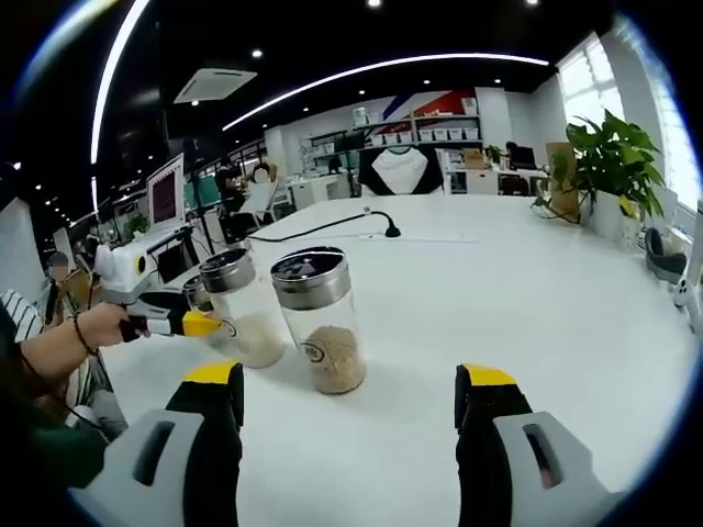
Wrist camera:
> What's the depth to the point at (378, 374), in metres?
Roughly 0.198 metres
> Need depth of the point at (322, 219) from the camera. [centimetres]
Roughly 83.1 centimetres
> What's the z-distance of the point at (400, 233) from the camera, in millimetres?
Roughly 525 millimetres
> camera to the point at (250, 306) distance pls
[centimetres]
Roughly 19.9 centimetres
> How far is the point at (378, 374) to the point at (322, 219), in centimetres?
Roughly 69.8 centimetres
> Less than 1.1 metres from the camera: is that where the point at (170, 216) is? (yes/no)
Yes
